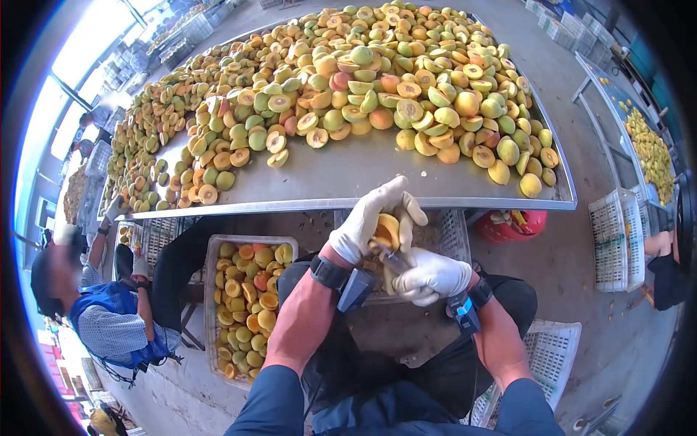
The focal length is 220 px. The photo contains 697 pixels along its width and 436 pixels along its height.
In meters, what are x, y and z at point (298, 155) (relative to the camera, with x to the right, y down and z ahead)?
(-0.151, -0.184, 0.556)

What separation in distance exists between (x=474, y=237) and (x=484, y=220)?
3.66 inches

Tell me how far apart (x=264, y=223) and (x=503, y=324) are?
945mm

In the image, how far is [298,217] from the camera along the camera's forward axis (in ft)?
2.99

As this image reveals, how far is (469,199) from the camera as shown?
1.303ft

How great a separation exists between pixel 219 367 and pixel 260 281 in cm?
39.6

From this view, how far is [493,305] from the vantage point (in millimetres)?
287

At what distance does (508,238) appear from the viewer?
63.6 cm

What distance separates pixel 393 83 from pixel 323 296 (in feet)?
1.59

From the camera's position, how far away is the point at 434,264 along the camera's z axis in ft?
0.96

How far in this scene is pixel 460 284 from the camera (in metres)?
0.30

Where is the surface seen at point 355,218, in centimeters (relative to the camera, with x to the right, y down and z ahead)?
(0.0, -0.9, 29.9)

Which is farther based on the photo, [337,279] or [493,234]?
[493,234]

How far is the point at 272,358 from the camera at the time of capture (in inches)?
10.70

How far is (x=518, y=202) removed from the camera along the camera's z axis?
384mm

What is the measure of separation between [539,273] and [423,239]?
0.59m

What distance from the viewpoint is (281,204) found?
46.3 centimetres

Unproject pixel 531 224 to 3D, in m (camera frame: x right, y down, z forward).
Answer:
(0.539, 0.000, 0.528)

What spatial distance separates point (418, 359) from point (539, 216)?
66.3 cm

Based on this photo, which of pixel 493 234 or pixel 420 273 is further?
pixel 493 234
